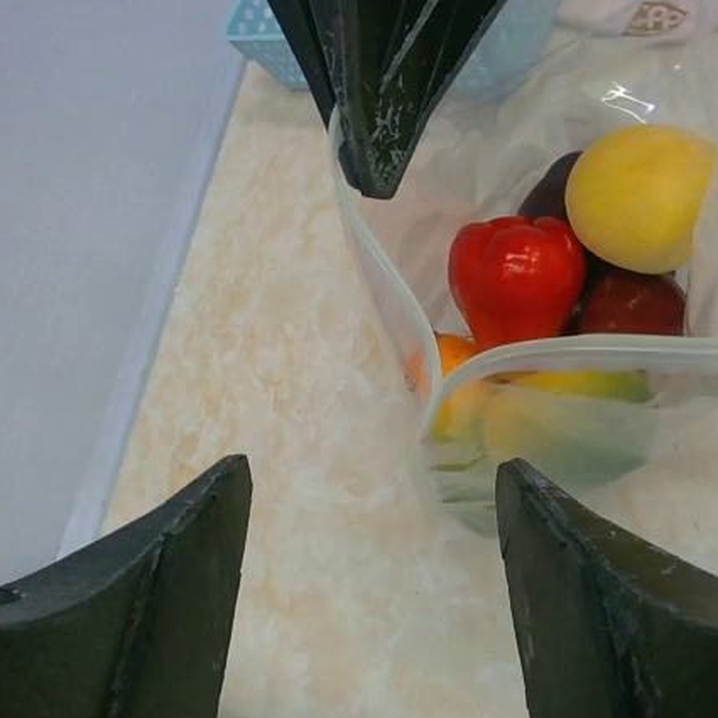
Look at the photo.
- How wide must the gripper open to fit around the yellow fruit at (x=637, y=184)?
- 54 mm
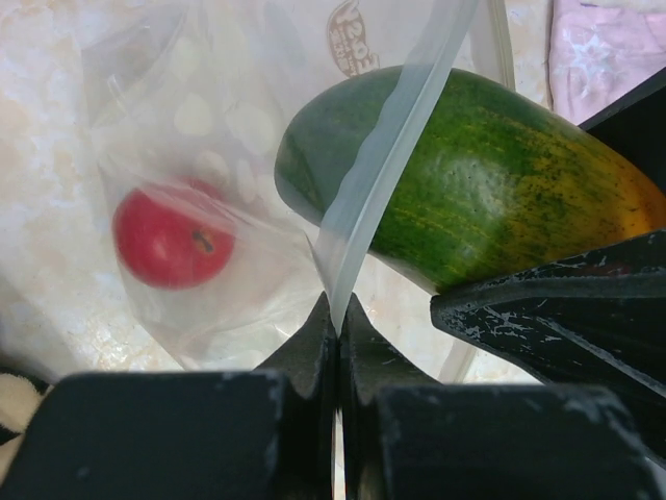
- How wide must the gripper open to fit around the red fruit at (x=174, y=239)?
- 89 mm
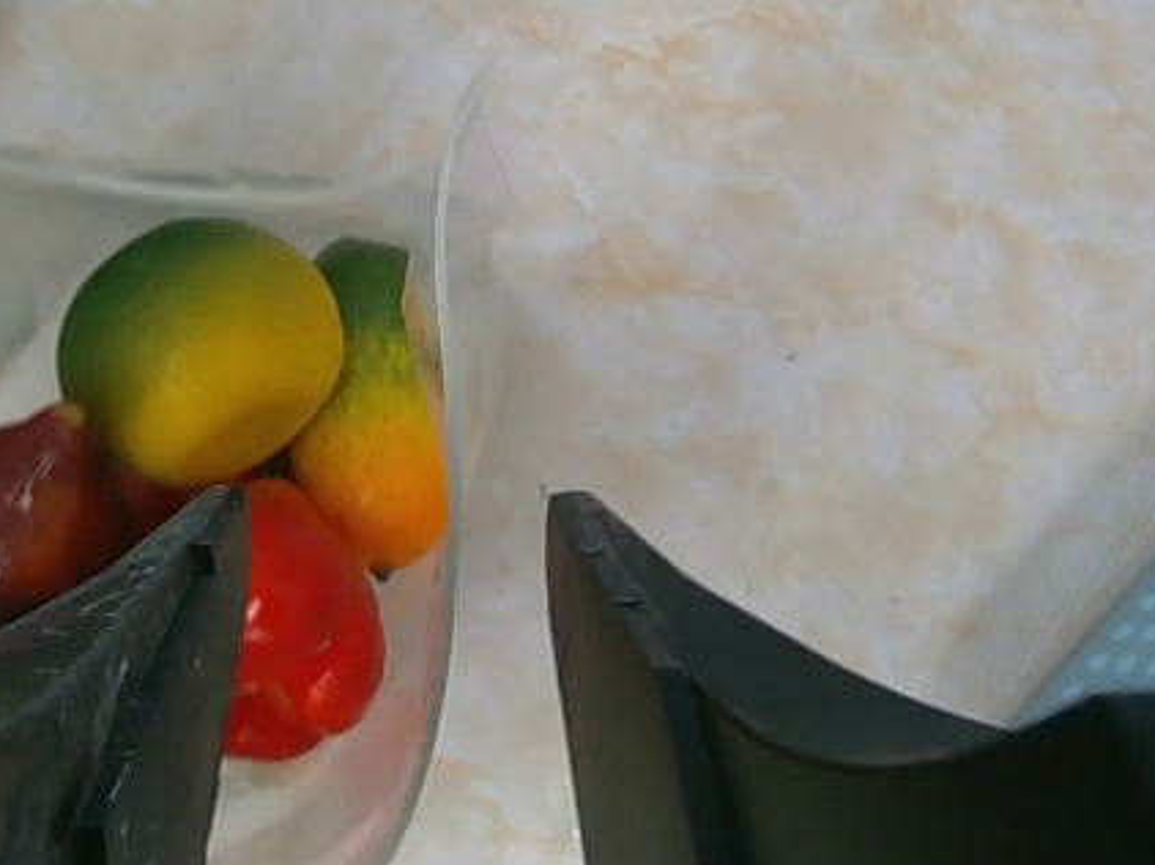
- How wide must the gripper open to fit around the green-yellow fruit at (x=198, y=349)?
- 69 mm
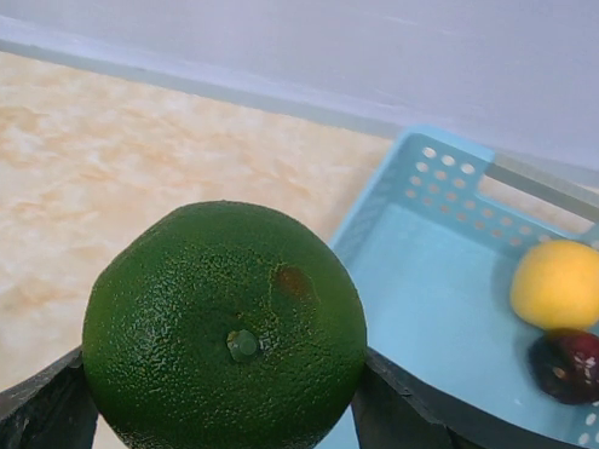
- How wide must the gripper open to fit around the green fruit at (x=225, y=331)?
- 71 mm
